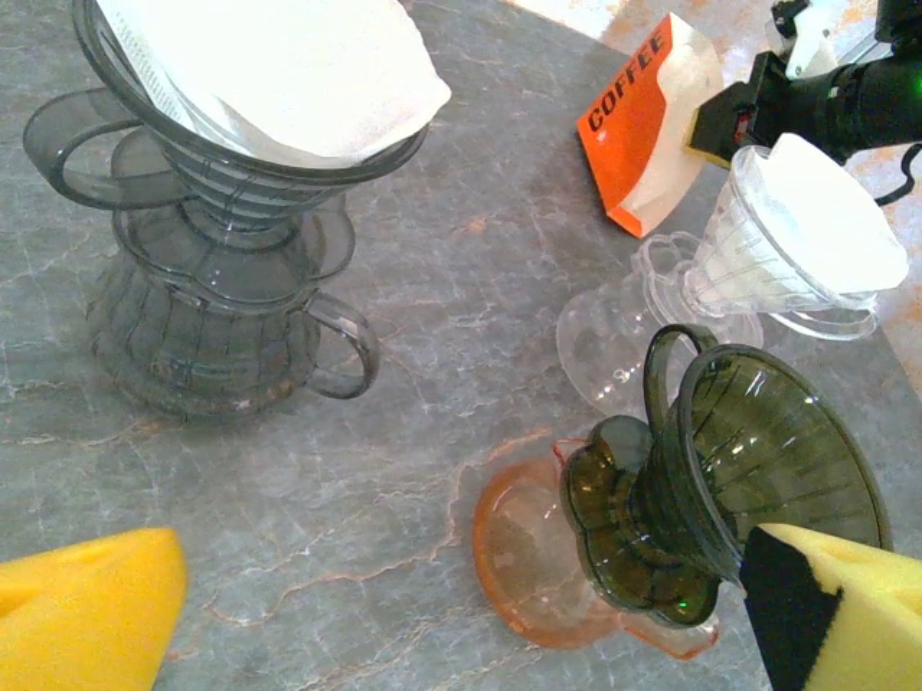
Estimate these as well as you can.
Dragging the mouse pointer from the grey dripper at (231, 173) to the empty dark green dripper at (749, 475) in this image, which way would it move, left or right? right
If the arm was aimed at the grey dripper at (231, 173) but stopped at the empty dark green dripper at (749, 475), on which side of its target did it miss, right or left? right
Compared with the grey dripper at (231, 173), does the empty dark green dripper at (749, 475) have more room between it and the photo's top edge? yes
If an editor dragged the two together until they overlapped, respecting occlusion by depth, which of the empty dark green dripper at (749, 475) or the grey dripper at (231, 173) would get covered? the empty dark green dripper
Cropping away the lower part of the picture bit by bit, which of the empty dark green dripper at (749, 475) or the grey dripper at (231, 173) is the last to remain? the grey dripper
